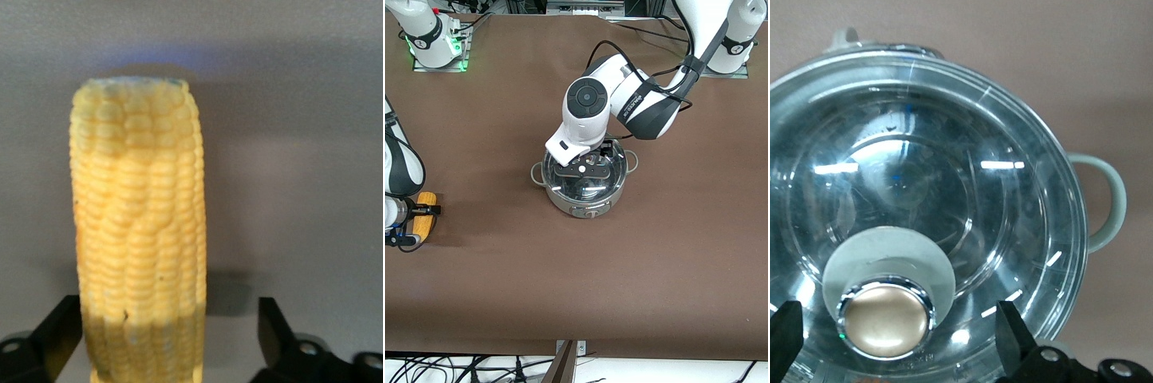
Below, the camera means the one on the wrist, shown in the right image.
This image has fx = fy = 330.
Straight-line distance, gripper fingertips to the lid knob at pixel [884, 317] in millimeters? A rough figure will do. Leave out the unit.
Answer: 21
